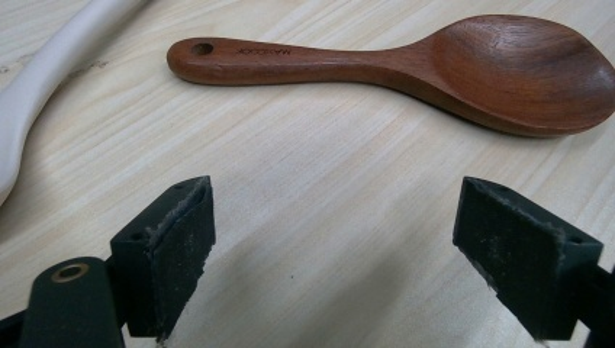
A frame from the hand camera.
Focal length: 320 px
Tell me the distance between the camera and the pale ladle located at (39, 80). [millimetres]
141 mm.
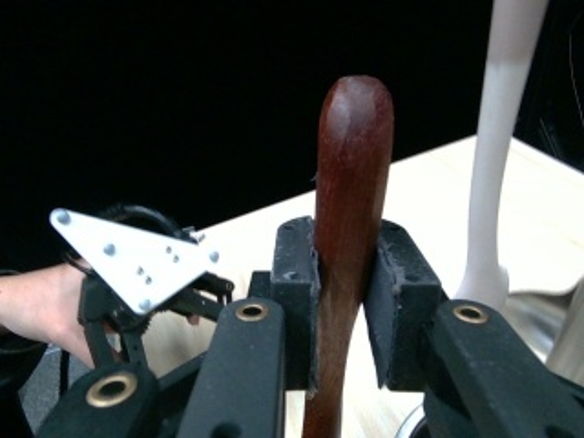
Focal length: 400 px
Tell me the distance between the camera and the surface at (15, 176). [millimetres]
945 mm.
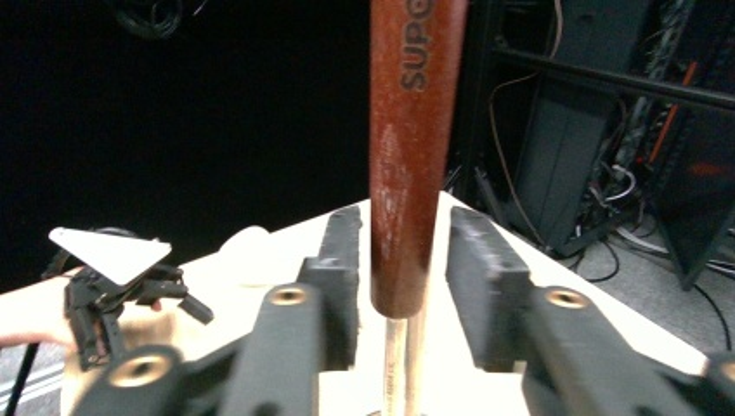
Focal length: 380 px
Tell me the distance between the camera and the metal ladle located at (408, 148). [millimetres]
76 mm.
